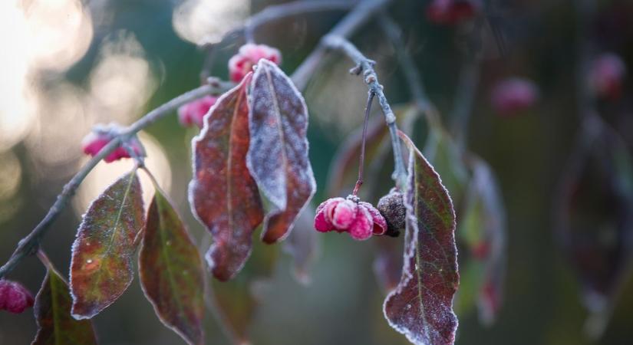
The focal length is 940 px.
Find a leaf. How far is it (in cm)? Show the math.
Position in the image: (226, 183)
Endpoints: (226, 93), (226, 280)
Span in pixels = 280 - 93 = 187 px
True span ≈ 4.4 cm
Distance from the camera = focal length * true span / span in pixels = 940 * 4.4 / 187 = 22.1 cm
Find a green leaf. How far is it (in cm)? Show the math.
Position in the image: (106, 248)
Endpoints: (83, 318), (132, 171)
Span in pixels = sqrt((132 - 83)^2 + (318 - 171)^2) = 155 px
True span ≈ 3.6 cm
Distance from the camera = focal length * true span / span in pixels = 940 * 3.6 / 155 = 21.8 cm
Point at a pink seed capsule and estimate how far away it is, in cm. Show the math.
Position in the image: (251, 60)
Endpoints: (229, 70), (277, 49)
Span in pixels = sqrt((277 - 229)^2 + (70 - 49)^2) = 52 px
True span ≈ 1.4 cm
Distance from the camera = focal length * true span / span in pixels = 940 * 1.4 / 52 = 25.3 cm
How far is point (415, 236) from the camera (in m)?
0.204
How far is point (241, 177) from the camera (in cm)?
22.2
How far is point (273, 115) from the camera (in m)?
0.213
